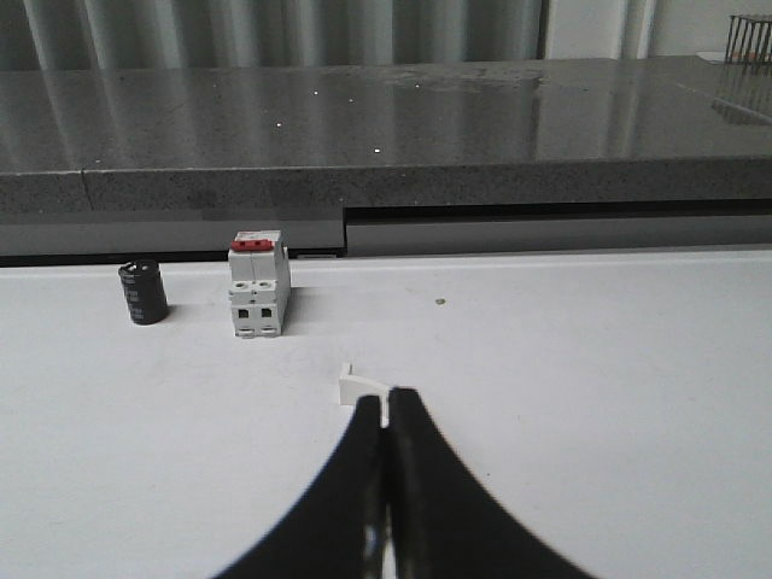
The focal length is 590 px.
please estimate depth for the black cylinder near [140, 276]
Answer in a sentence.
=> From the lens, the black cylinder near [140, 276] is about 46.8cm away.
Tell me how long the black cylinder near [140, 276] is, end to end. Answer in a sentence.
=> The longest visible dimension of the black cylinder near [140, 276] is 5.3cm.
